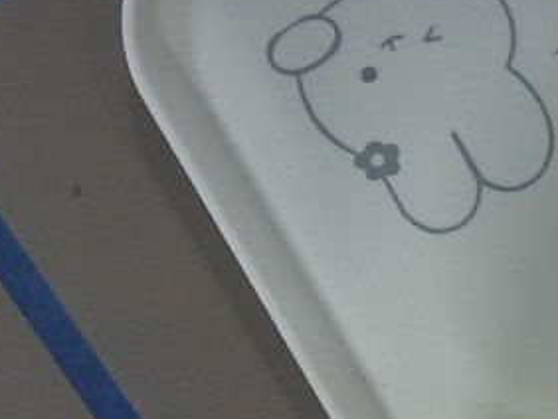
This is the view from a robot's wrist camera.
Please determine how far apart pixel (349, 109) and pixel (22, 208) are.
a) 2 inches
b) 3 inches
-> b
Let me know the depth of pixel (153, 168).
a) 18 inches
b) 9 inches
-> b
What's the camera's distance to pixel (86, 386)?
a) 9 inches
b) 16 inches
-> a
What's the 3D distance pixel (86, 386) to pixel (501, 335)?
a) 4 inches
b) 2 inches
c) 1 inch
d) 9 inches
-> a
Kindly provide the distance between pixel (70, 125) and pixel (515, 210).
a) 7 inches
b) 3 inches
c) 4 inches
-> c
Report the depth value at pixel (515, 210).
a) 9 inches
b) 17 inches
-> a
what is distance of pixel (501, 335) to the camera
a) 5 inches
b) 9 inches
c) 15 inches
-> b
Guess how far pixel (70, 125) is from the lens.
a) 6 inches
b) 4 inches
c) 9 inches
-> c
